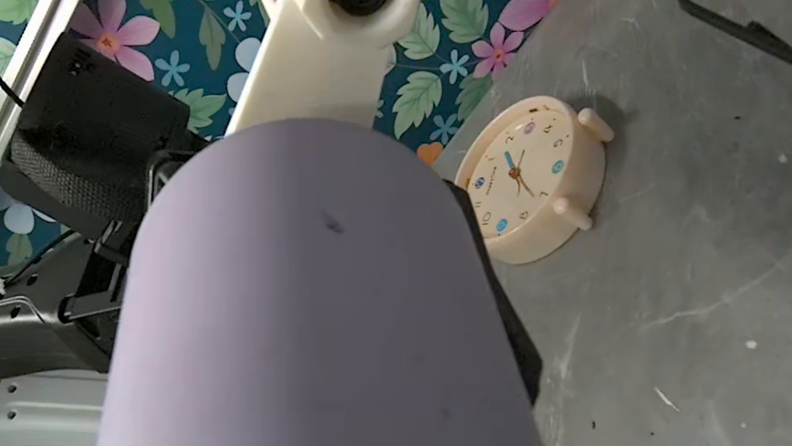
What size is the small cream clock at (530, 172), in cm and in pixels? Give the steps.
True size ≈ 13.1 cm
Opposite edges: (509, 262), (549, 97)
Size in pixels = √((549 − 509)² + (262 − 97)²) = 170 px
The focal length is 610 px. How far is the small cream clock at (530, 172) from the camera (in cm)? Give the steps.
Depth = focal length × true size ÷ size in pixels = 610 × 13.1 ÷ 170 = 47.0 cm
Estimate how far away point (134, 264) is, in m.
0.11
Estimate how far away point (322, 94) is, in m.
0.19
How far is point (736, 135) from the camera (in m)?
0.38
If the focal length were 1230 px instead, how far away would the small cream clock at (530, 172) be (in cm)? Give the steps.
Depth = focal length × true size ÷ size in pixels = 1230 × 13.1 ÷ 170 = 94.8 cm
